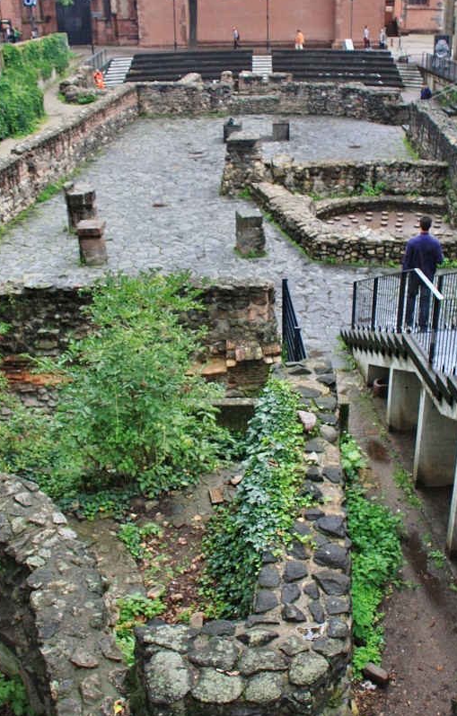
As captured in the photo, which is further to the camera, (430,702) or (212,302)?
(212,302)

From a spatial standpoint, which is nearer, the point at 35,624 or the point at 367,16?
the point at 35,624

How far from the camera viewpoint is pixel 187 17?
42.0 meters

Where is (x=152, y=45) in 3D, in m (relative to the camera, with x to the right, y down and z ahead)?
(-4.08, -16.71, 42.21)

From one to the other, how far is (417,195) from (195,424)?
1431 cm

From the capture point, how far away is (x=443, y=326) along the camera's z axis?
879 centimetres

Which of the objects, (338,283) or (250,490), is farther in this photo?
(338,283)

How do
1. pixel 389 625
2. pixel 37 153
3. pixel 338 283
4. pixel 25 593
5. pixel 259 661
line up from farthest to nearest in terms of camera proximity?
1. pixel 37 153
2. pixel 338 283
3. pixel 389 625
4. pixel 25 593
5. pixel 259 661

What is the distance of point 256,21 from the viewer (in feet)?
138

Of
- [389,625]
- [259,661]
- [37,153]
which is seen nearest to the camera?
[259,661]

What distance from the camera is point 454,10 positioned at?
134 feet

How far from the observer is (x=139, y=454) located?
8590 mm

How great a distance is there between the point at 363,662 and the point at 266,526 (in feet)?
5.89

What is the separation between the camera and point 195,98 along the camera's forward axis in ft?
102

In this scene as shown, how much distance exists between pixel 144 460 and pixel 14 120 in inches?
736

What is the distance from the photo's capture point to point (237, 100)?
103ft

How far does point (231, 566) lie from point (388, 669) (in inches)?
68.0

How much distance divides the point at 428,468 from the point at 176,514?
346cm

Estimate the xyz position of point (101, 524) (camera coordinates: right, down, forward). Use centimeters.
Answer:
(-127, 166, 811)

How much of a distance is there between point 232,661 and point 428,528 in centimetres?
492

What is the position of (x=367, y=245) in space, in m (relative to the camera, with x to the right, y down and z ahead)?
(2.80, -2.27, 16.03)

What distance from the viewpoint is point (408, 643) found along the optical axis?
7.73 metres

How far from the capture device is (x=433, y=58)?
34.5 meters
